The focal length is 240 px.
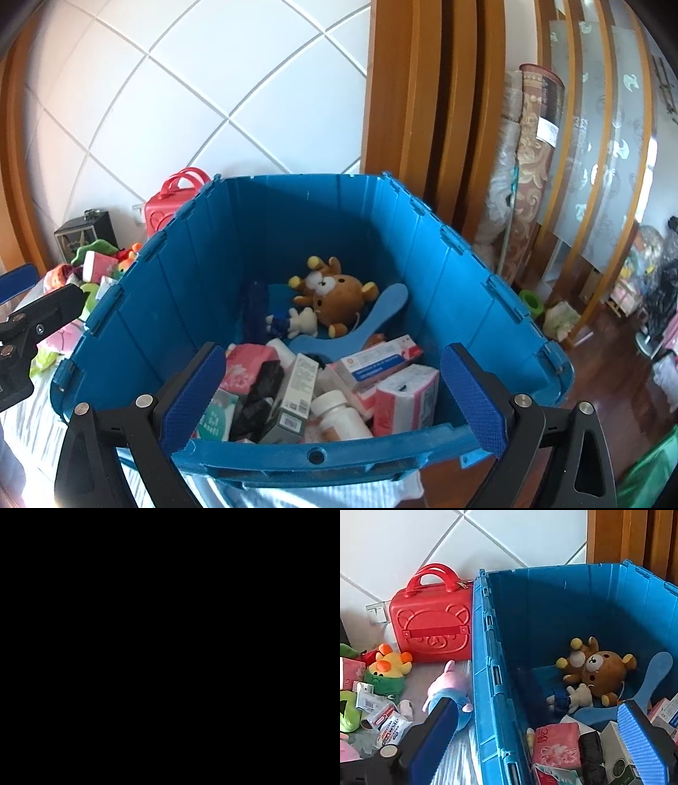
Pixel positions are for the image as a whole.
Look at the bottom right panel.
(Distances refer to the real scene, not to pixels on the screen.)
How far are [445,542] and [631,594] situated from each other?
60.4 centimetres

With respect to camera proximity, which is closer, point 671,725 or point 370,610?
point 671,725

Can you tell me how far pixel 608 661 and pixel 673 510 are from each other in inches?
28.45

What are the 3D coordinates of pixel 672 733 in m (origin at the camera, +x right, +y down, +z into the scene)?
(0.254, 0.141, 0.307)

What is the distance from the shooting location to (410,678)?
2.345 feet

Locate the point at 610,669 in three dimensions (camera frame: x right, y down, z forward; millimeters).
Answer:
(238, 55, 541)

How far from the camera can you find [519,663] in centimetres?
68.8

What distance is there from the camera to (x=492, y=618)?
1.121ft

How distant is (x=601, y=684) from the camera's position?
545 millimetres

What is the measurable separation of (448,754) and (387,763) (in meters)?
0.467

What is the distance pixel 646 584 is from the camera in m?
0.488

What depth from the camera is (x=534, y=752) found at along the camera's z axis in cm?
39.9

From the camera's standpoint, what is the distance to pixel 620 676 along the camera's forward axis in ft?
1.796

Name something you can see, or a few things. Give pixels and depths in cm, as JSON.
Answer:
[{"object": "blue crate", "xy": [496, 686], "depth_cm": 22.3}, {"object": "pink plush", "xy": [451, 686], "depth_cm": 56.7}, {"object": "blue curved toy", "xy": [651, 680], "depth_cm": 44.2}, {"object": "red carry case", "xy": [432, 625], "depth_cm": 67.8}, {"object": "brown bear plush", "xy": [601, 673], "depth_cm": 54.2}]

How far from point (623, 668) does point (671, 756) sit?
535 millimetres

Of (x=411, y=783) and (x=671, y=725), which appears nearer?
(x=411, y=783)

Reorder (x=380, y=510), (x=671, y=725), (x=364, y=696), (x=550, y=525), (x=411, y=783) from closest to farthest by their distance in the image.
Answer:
(x=411, y=783) < (x=671, y=725) < (x=364, y=696) < (x=380, y=510) < (x=550, y=525)

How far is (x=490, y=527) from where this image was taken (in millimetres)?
749
